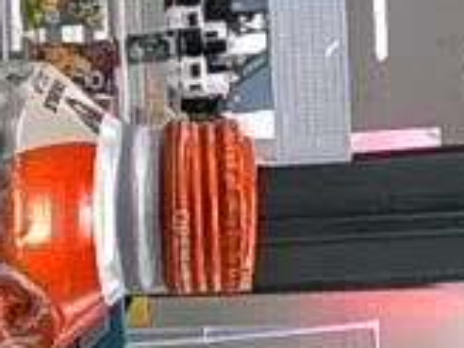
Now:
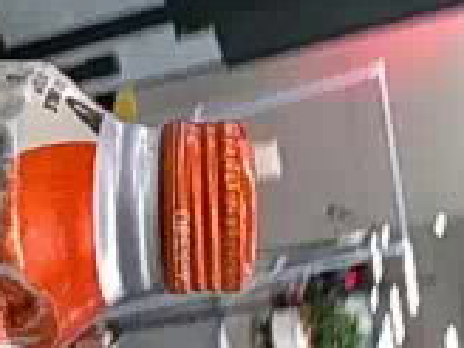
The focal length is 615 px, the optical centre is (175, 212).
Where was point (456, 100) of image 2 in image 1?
out of view
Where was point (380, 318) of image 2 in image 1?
out of view
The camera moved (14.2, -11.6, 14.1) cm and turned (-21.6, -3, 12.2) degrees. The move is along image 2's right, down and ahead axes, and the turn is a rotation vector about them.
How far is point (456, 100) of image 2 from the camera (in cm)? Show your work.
In image 1: out of view, so can't triangulate
Depth: about 196.2 cm
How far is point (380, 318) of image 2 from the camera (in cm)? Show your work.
In image 1: out of view, so can't triangulate
Depth: about 454.3 cm
